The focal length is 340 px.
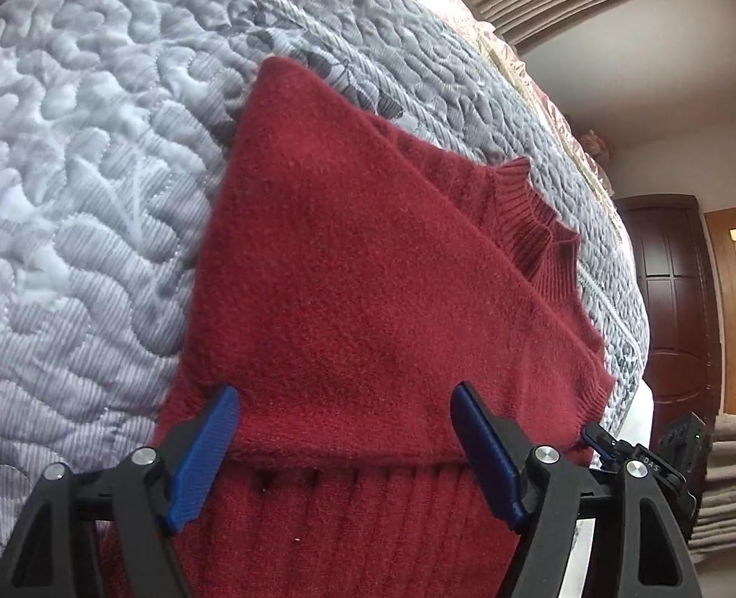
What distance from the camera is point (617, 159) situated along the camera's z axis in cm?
155.9

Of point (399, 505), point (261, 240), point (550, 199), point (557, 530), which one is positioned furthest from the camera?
point (550, 199)

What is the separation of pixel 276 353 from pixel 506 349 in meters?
0.176

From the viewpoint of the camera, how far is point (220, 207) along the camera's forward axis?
119 mm

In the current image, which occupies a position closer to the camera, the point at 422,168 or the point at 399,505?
the point at 399,505

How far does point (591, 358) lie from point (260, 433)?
1.184 feet

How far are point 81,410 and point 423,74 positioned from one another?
11.18 inches

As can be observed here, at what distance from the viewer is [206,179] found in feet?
0.415

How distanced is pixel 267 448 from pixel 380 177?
13.6cm

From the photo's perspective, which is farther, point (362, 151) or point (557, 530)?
point (362, 151)

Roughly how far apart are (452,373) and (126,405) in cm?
16.7

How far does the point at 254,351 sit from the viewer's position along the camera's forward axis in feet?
0.394

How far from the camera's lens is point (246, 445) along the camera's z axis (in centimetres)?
11.3

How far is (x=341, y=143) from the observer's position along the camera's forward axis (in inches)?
5.96

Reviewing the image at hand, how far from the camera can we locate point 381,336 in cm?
15.8

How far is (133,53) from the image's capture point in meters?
0.103

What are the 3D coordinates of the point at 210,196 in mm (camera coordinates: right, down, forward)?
(-65, -43, 128)

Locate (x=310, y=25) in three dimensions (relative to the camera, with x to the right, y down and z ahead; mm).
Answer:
(-33, -171, 162)

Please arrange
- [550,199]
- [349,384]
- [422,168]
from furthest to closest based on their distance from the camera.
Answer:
[550,199] > [422,168] > [349,384]

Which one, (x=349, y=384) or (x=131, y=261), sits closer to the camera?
(x=131, y=261)

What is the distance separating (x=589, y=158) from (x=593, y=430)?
57.00 inches

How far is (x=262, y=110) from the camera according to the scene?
12.9 cm

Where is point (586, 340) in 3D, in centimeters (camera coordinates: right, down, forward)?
(25.0, 4.8, 33.3)
